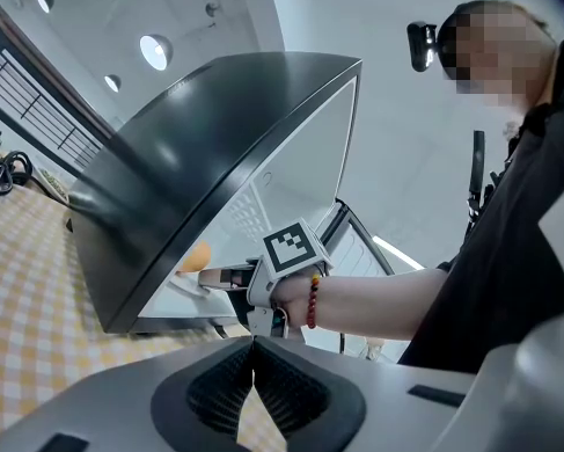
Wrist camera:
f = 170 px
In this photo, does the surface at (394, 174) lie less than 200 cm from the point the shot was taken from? No
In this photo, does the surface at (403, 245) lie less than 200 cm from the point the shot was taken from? No
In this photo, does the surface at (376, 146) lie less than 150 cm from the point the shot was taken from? No
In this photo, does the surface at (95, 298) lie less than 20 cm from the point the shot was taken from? Yes
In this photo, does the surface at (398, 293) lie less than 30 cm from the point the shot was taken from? Yes
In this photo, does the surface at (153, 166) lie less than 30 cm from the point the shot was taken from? Yes
